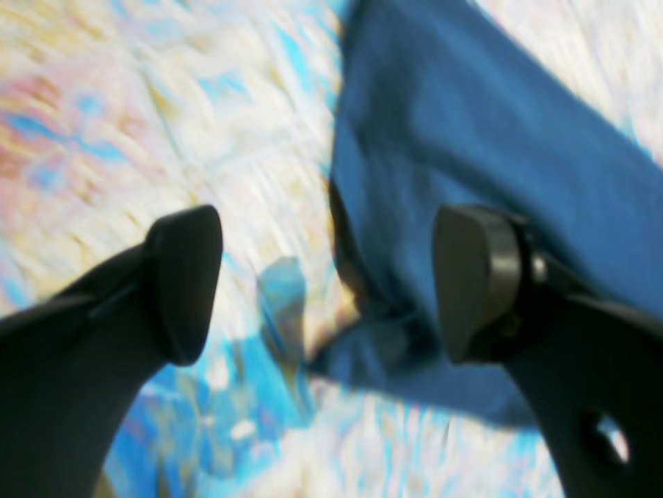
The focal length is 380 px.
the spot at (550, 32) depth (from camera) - 31.1cm
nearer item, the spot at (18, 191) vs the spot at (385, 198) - the spot at (18, 191)
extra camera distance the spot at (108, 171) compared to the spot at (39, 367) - 15.2cm
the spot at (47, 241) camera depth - 19.6cm
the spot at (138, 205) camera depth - 20.9cm
